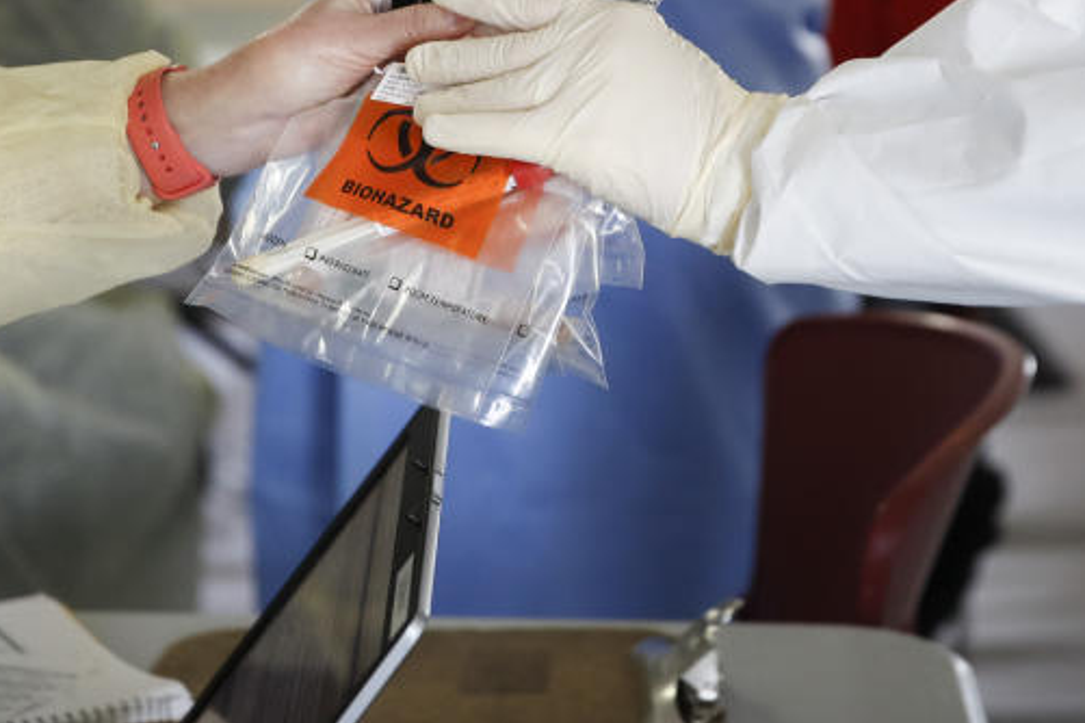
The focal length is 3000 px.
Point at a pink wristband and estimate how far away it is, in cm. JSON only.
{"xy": [161, 143], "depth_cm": 152.6}
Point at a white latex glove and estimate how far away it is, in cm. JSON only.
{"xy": [592, 102], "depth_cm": 140.6}
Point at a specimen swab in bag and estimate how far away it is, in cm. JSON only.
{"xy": [440, 215], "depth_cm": 142.8}
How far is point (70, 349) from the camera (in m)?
2.285
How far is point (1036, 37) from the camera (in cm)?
136.6
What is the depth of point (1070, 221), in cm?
134.7
